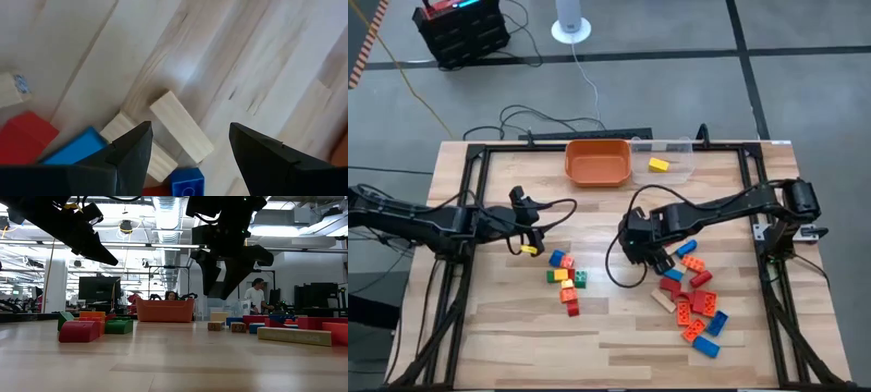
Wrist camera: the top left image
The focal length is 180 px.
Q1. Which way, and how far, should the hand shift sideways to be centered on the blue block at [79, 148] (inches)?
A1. 3.5in left

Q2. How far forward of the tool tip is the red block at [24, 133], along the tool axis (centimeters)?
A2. ~1.5cm

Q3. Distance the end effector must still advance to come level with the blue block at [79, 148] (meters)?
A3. ~0.026m

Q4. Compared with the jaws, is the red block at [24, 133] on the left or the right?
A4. left

